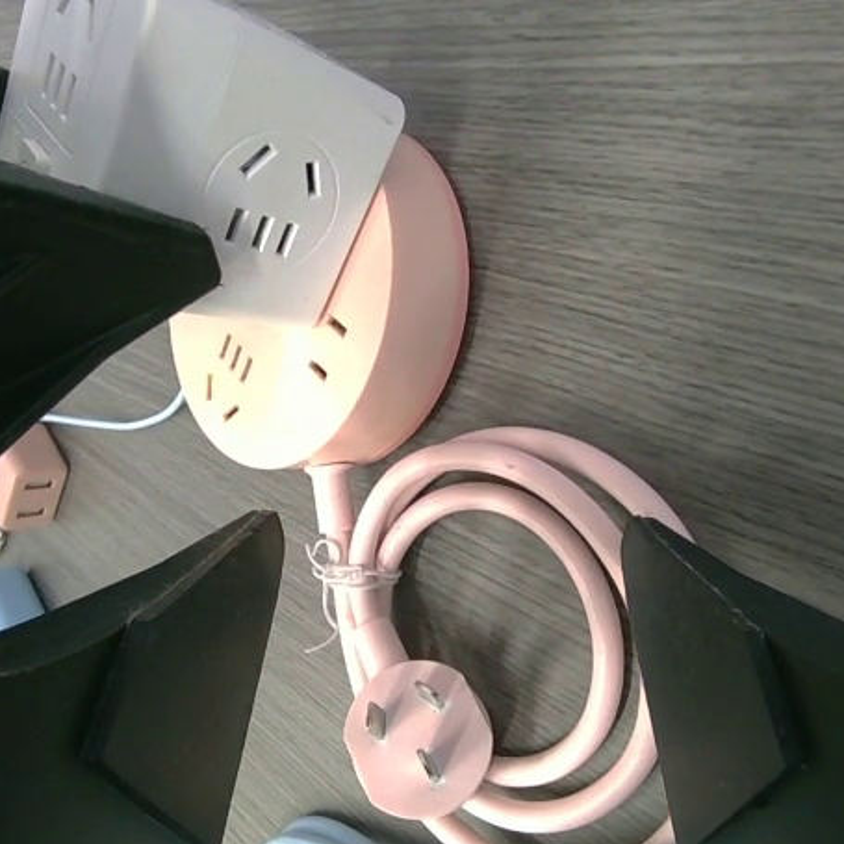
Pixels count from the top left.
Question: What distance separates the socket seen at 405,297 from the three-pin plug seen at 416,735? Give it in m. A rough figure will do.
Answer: around 0.11 m

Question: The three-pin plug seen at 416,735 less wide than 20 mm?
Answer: nope

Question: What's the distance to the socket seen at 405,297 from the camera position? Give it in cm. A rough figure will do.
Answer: around 17 cm

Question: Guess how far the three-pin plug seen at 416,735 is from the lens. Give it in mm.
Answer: around 182 mm

